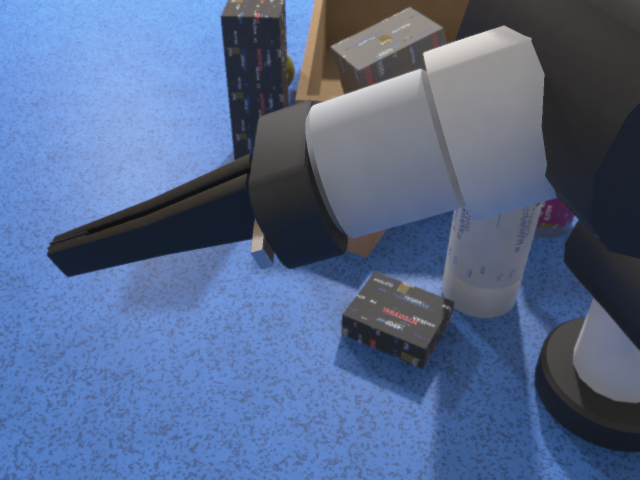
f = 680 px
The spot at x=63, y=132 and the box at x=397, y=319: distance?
56.9 cm
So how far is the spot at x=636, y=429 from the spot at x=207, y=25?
97.1 cm
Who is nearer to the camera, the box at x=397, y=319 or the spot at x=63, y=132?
the box at x=397, y=319
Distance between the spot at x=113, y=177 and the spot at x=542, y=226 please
52.2 cm
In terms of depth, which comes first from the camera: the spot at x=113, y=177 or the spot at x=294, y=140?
the spot at x=294, y=140
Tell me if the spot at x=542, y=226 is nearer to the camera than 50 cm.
nope
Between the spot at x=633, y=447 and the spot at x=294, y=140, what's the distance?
42.9 cm
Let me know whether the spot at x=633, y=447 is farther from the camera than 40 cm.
yep
